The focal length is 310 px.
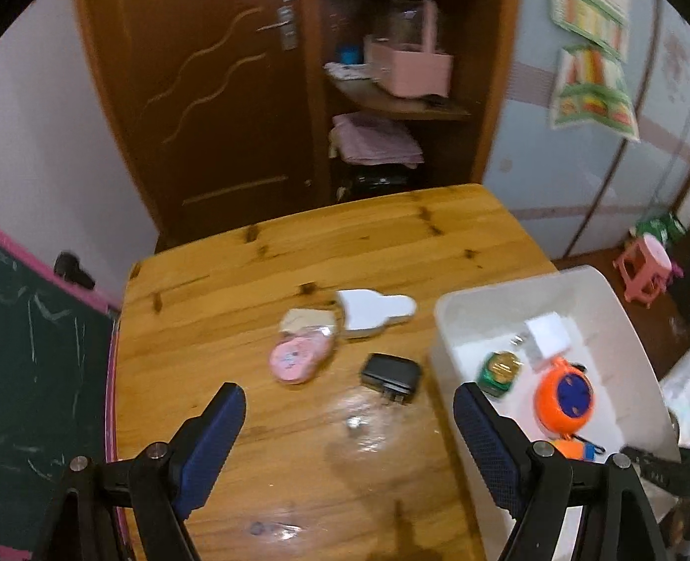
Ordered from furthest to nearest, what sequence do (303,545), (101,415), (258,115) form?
1. (258,115)
2. (101,415)
3. (303,545)

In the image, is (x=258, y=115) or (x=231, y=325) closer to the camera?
(x=231, y=325)

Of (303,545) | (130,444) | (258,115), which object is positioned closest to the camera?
(303,545)

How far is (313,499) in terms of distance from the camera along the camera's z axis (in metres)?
0.228

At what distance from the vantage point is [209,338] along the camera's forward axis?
338mm

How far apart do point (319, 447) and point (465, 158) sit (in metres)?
0.816

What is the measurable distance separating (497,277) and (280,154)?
3.790 feet

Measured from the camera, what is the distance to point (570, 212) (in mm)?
1016

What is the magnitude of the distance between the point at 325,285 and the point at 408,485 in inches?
9.96

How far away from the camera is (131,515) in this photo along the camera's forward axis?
0.639 feet

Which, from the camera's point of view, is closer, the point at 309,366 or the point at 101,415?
the point at 309,366

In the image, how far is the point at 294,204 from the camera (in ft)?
4.878

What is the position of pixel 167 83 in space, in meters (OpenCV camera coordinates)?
(-0.682, -0.784, 0.855)

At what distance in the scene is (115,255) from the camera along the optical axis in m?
0.930

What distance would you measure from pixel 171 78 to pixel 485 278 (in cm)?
125.4

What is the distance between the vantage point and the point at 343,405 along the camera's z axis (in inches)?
11.33

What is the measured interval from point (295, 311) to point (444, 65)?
780 millimetres

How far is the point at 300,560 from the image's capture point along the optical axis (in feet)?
0.615

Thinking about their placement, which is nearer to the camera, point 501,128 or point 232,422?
point 232,422

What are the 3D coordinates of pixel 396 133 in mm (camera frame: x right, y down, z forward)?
(188, -547, 1025)

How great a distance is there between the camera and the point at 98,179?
32.37 inches

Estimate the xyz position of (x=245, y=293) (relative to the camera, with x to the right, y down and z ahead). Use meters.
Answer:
(-0.128, 0.015, 0.380)

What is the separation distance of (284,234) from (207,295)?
146mm
